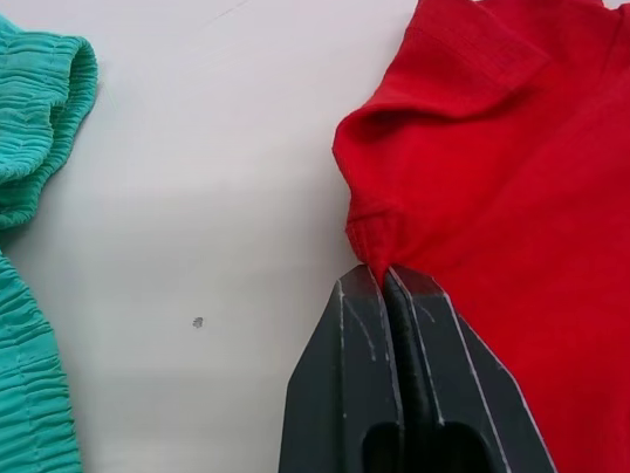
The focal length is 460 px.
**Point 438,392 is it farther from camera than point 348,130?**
Nope

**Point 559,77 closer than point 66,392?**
Nope

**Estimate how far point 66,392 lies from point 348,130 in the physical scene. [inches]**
3.6

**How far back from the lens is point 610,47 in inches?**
5.2

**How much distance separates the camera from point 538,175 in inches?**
4.4

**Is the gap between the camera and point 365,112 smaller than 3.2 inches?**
Nope

